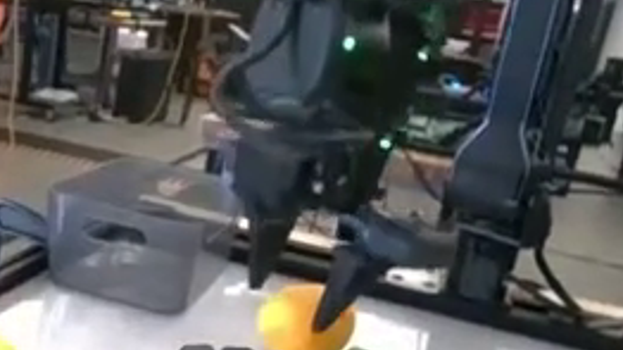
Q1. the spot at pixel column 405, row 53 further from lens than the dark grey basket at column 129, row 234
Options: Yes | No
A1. No

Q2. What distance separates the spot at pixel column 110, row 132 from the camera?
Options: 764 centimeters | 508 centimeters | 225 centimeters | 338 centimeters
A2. 508 centimeters

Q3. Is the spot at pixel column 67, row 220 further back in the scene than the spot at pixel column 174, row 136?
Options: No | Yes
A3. No

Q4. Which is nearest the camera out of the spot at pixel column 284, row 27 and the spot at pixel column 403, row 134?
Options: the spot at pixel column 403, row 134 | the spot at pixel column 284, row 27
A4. the spot at pixel column 284, row 27

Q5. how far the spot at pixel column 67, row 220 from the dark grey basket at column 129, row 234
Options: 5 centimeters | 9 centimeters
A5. 5 centimeters

